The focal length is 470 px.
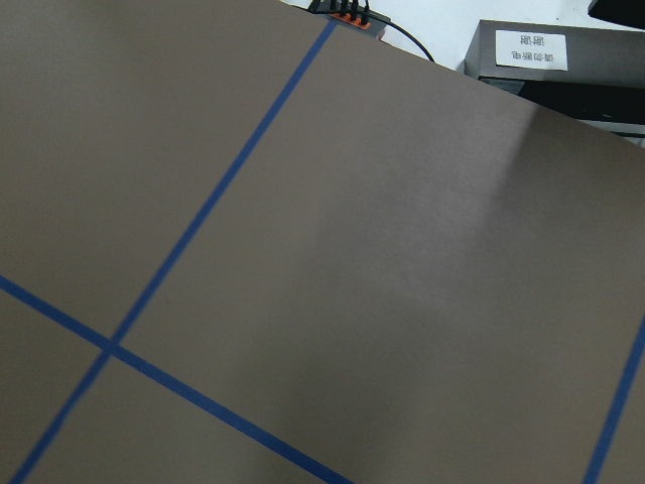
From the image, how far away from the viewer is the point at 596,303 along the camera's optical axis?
403 mm

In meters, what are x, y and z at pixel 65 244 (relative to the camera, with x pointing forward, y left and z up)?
(0.425, 0.236, -0.004)

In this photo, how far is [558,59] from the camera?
1.718 feet

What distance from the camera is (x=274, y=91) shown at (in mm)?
471

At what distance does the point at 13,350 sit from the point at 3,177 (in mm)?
168

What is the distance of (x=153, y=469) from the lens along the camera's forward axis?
36.8 cm

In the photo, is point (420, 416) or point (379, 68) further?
point (379, 68)

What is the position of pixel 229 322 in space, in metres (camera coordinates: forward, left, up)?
(0.402, 0.081, -0.071)

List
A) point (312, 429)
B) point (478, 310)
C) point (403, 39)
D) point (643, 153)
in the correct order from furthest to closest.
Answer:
point (403, 39) → point (643, 153) → point (478, 310) → point (312, 429)

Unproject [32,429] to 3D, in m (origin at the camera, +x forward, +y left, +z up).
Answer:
(0.378, 0.237, -0.154)

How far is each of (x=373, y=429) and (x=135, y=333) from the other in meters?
0.216

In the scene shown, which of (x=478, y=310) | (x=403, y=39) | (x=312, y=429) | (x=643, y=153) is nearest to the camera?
(x=312, y=429)

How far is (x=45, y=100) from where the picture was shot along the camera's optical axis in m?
0.472

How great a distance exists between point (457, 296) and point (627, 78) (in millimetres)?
341

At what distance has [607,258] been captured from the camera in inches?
16.31

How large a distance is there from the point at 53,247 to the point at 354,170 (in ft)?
0.938

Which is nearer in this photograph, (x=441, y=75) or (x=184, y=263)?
(x=184, y=263)

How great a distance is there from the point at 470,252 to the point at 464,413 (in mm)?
137

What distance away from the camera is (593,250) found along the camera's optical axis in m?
0.417

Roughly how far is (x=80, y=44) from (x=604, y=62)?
0.577 metres

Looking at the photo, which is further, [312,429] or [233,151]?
[233,151]

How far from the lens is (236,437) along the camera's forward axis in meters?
0.375

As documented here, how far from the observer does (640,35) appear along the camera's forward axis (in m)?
0.533
